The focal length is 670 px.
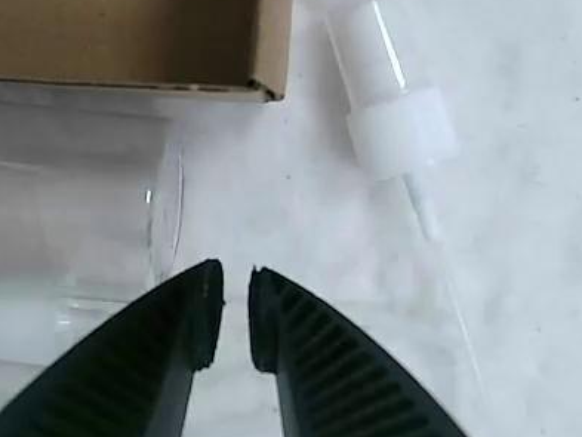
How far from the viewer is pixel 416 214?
0.181 meters

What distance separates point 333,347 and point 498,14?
0.108 m

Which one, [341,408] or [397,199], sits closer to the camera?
[341,408]

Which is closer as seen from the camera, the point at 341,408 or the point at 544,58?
the point at 341,408

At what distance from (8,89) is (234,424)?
11.2cm

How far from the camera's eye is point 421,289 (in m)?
0.184

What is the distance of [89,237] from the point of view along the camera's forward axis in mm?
176

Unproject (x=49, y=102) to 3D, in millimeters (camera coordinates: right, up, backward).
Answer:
(-67, 32, -182)

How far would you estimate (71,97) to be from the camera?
18.3cm

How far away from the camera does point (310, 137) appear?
0.179 m

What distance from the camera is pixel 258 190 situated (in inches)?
7.03

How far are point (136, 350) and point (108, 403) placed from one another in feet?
0.047

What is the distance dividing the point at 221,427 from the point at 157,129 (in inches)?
3.33

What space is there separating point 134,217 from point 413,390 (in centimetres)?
9.7

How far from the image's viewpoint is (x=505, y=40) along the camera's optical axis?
0.177 meters

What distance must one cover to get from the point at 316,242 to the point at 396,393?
3.20 inches

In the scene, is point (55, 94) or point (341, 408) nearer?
point (341, 408)

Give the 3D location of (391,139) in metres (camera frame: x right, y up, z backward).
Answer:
(0.026, 0.020, -0.170)

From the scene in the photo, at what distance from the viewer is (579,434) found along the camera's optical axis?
18.9cm

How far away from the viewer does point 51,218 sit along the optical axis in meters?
0.175

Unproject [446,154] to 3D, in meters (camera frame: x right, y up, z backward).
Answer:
(0.040, 0.016, -0.173)
